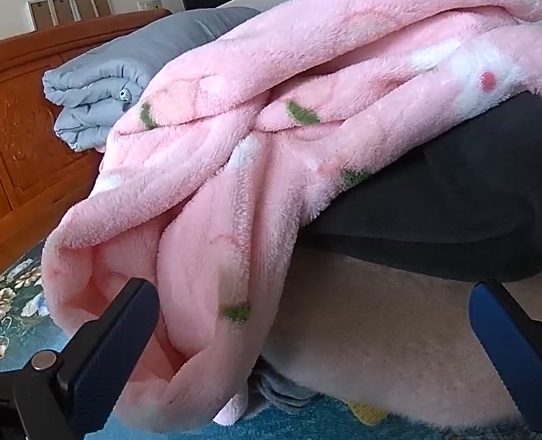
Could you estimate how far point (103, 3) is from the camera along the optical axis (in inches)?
50.17

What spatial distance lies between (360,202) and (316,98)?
0.055 meters

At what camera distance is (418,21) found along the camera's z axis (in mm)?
157

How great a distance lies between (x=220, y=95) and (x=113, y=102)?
79.6cm

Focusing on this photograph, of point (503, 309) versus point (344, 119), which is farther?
point (344, 119)

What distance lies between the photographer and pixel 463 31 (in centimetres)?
14.8

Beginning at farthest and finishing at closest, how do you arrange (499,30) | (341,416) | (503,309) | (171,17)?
(171,17), (341,416), (499,30), (503,309)

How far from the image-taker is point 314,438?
21.7cm

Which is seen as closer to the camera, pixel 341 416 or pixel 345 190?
pixel 345 190

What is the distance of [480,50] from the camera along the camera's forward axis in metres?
0.137

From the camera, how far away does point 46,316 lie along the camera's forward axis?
520 millimetres

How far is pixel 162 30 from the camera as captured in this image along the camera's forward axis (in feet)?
2.627

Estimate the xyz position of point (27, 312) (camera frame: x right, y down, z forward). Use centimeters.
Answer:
(-45.1, 18.3, 55.4)

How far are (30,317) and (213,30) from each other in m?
0.815

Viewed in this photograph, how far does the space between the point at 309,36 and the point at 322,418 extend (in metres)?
0.238

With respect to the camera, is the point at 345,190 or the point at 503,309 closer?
the point at 503,309

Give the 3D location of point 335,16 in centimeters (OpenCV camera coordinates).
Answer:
(3.0, -9.8, 15.6)

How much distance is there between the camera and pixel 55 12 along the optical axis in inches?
41.70

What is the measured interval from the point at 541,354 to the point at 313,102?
0.475 ft

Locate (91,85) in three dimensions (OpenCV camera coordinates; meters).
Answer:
(-0.472, -0.327, 0.819)

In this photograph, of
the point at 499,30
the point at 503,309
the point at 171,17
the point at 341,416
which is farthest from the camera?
the point at 171,17

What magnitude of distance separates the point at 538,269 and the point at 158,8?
194.3 centimetres

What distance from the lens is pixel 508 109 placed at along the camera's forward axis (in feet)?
0.464
